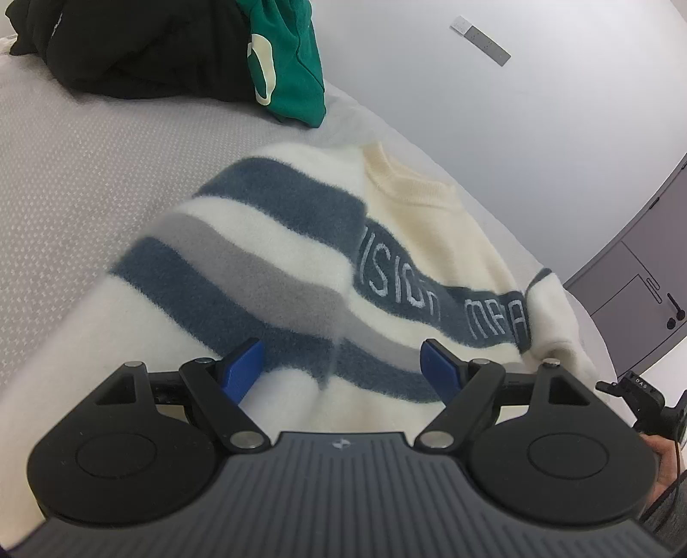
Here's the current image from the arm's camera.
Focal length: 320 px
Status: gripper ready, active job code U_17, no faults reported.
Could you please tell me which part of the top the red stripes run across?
I'm afraid the stripes on the top aren't red; they are dark blue and grey on a cream background.
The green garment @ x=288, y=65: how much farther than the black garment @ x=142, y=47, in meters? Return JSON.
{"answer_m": 0.179}
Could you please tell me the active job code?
The active job code is U_17.
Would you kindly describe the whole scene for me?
A striped long-sleeved top is spread out on a pale, textured surface, with a black gripper in the foreground. Dark and coloured fabric lies at the upper left, beside a plain light wall. At the right there are grey panels with dark handles, and part of a hand is in view near a black device.
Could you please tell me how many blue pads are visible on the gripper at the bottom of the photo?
There are two blue pads on the gripper.
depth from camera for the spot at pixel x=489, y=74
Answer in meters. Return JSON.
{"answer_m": 1.385}
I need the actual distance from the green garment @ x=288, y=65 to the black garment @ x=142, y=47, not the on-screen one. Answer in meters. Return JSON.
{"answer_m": 0.235}
